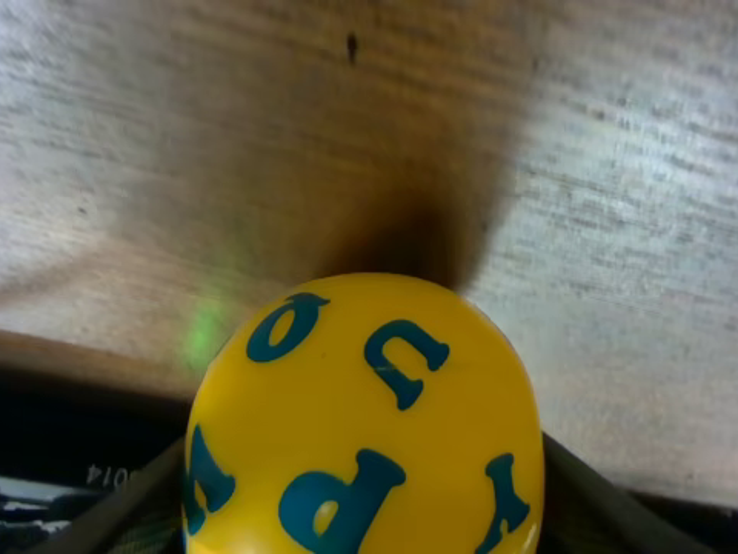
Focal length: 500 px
* **front-most of the spot at (277, 479), the spot at (557, 274):** the spot at (277, 479)
* **the spot at (557, 274) distance from the spot at (73, 294):** 110 millimeters
* **estimated depth of the spot at (446, 517):** 64 millimeters
